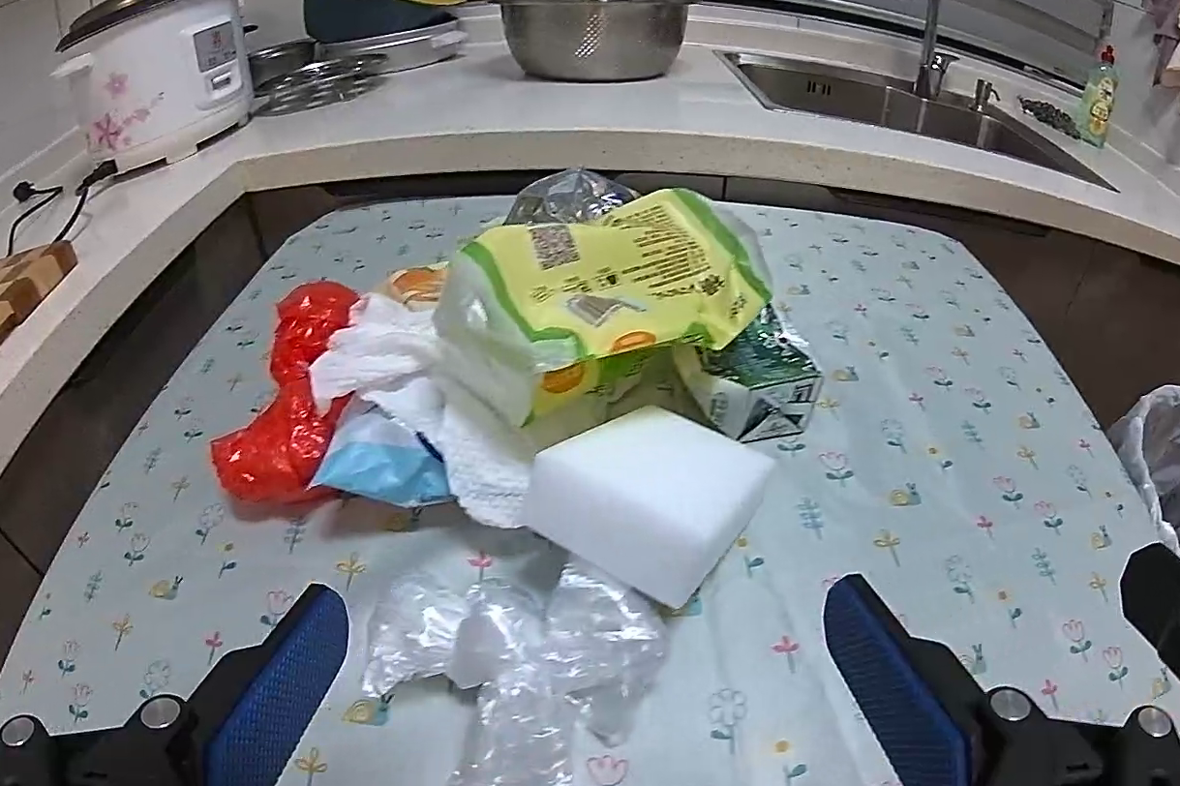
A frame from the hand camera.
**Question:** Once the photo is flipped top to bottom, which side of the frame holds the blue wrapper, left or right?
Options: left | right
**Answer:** left

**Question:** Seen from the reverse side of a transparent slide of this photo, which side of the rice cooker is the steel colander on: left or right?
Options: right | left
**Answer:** left

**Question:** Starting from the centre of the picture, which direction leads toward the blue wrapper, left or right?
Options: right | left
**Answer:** left

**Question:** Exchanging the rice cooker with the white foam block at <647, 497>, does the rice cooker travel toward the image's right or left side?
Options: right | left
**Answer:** right

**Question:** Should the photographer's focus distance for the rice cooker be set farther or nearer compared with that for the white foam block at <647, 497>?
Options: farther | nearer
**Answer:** farther

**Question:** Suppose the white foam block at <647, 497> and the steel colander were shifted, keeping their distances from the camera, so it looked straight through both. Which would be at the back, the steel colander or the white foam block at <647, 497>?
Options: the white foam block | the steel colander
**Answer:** the steel colander

